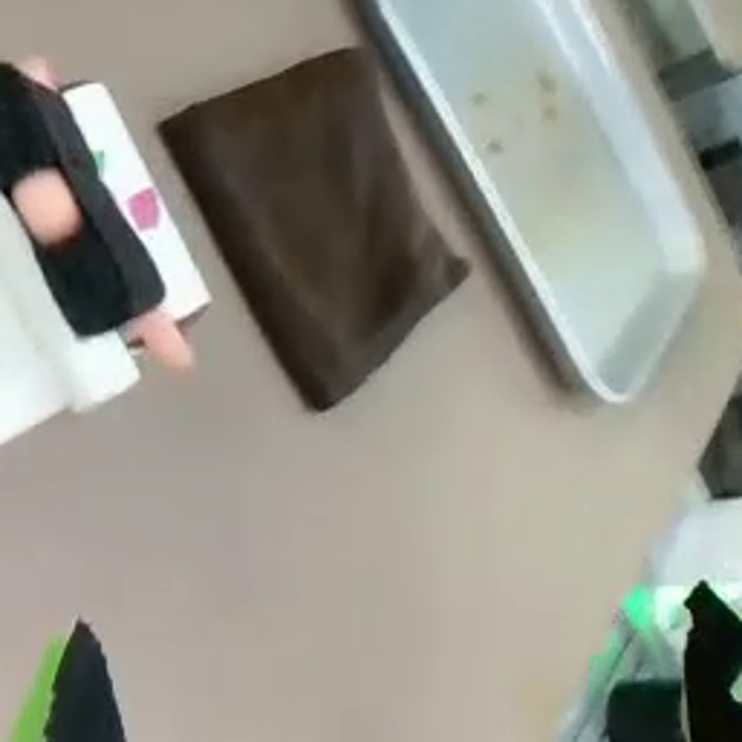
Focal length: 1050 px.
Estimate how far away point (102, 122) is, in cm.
41.1
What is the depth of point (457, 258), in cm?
62.5
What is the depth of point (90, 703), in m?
0.127
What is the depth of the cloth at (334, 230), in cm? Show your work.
True size: about 16.0 cm
Opposite edges: (259, 81), (394, 346)
Size in pixels = sqrt((394 - 259)^2 + (346 - 81)^2) = 297 px
Distance = focal length * true size / size in pixels = 1050 * 16.0 / 297 = 56.6 cm
